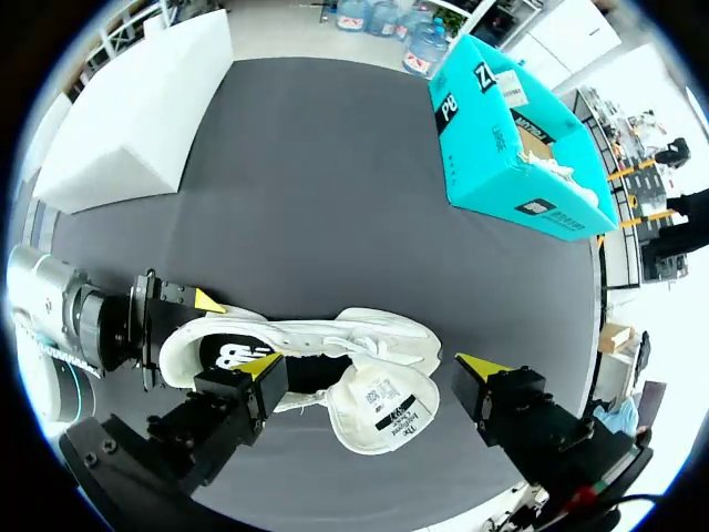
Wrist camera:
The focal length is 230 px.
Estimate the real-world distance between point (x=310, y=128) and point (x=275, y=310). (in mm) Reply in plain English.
The actual distance between point (x=310, y=128) and point (x=275, y=310) is close to 254 mm.
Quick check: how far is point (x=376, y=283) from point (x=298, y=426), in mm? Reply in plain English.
In the real scene, point (x=376, y=283) and point (x=298, y=426) are separated by 214 mm, point to point.
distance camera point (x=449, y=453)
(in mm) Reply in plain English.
From the lens, point (x=449, y=453) is about 293 mm away.
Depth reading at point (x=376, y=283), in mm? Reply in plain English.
Point (x=376, y=283) sits 285 mm from the camera.
